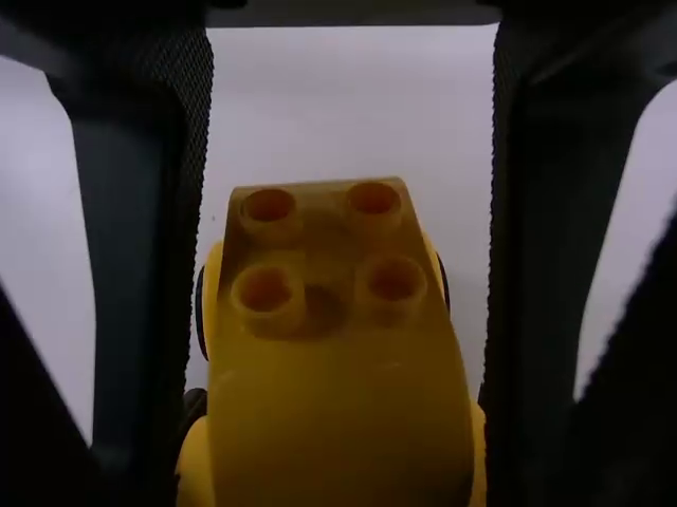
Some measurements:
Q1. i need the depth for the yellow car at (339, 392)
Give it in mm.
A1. 58 millimetres

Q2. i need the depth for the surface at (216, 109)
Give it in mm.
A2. 207 millimetres

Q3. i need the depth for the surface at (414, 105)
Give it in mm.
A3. 210 millimetres

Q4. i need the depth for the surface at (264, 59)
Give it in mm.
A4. 247 millimetres

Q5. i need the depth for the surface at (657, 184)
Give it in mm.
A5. 167 millimetres

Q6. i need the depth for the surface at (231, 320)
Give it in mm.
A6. 64 millimetres

